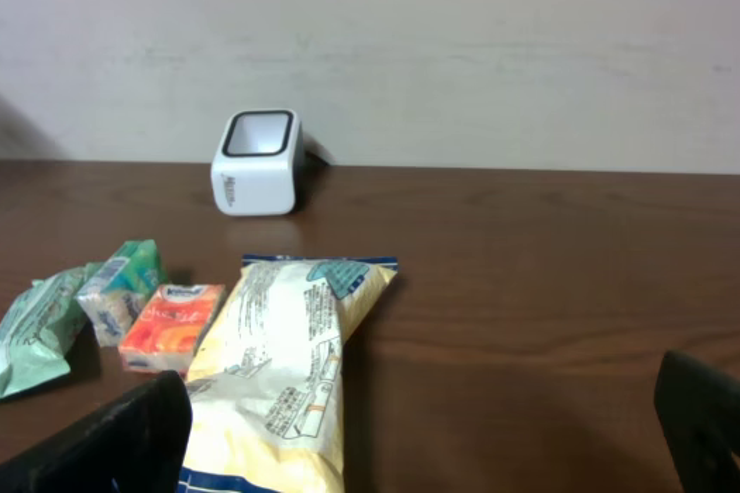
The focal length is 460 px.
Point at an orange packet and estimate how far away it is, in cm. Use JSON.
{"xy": [179, 311], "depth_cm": 32.9}
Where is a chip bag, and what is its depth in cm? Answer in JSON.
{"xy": [264, 373], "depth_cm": 26.4}
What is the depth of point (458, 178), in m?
0.59
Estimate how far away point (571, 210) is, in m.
0.51
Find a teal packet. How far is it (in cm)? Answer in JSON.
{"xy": [113, 296], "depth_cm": 32.0}
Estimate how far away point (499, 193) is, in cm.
54.3
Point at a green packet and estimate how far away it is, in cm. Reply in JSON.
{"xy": [19, 361], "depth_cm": 29.1}
